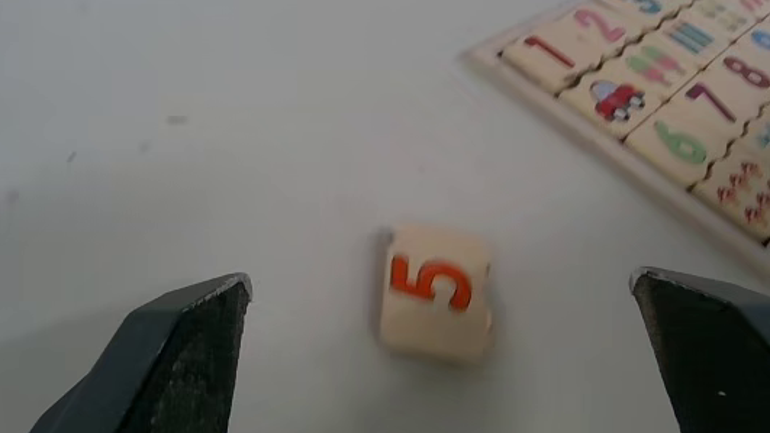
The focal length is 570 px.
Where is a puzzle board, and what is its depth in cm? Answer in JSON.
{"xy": [704, 83], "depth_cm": 22.4}
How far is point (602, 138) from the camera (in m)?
0.194
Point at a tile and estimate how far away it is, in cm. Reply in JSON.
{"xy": [437, 317], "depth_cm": 13.6}
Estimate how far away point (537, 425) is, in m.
0.129
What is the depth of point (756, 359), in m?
0.069
